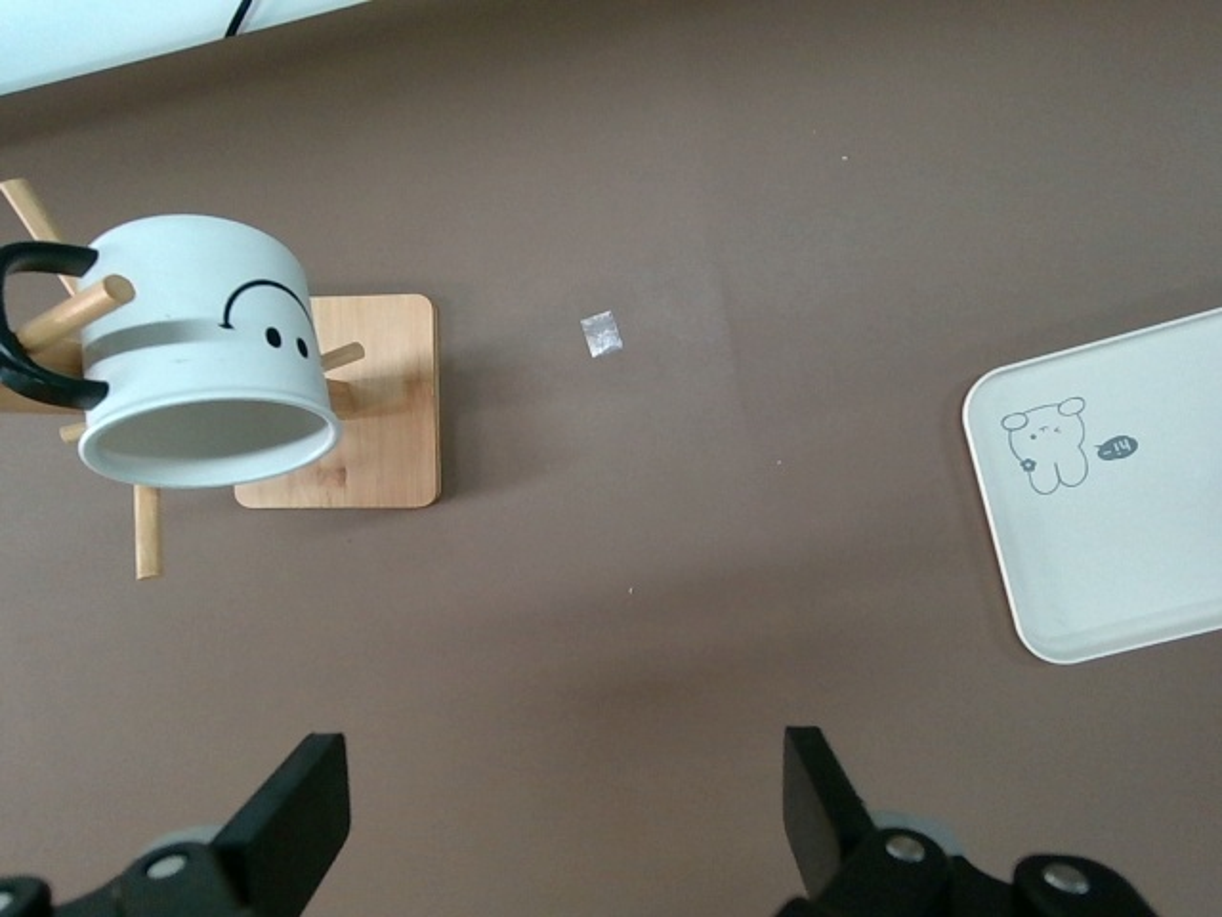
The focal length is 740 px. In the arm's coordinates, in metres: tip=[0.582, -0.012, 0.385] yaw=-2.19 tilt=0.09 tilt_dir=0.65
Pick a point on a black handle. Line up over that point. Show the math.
Black handle: pixel (31, 381)
Where the gripper would land: (650, 517)
Error right in the image ≈ -0.193 m
Error up in the image ≈ 0.091 m
Image right, in the arm's axes = (cos(yaw), sin(yaw)) = (cos(-2.19), sin(-2.19)) = (-0.580, -0.814)
Image up, in the arm's axes = (-sin(yaw), cos(yaw)) = (0.814, -0.580)
Move = error right × image right + error up × image up = -0.193 × (-0.580, -0.814) + 0.091 × (0.814, -0.580) = (0.186, 0.104) m
New position = tip + move = (0.582, -0.012) + (0.186, 0.104) = (0.768, 0.092) m
Distance to move = √(0.186² + 0.104²) = 0.213 m
Lined up already (within 0.02 m)? 0.213 ≥ 0.02, so no
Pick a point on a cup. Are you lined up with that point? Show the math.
Cup: pixel (201, 392)
Where the gripper would land: (650, 517)
Error right in the image ≈ -0.148 m
Error up in the image ≈ 0.086 m
Image right, in the arm's axes = (cos(yaw), sin(yaw)) = (cos(-2.19), sin(-2.19)) = (-0.580, -0.814)
Image up, in the arm's axes = (-sin(yaw), cos(yaw)) = (0.814, -0.580)
Move = error right × image right + error up × image up = -0.148 × (-0.580, -0.814) + 0.086 × (0.814, -0.580) = (0.156, 0.071) m
New position = tip + move = (0.582, -0.012) + (0.156, 0.071) = (0.738, 0.059) m
Distance to move = √(0.156² + 0.071²) = 0.171 m
Lined up (within 0.02 m)? 0.171 ≥ 0.02, so no
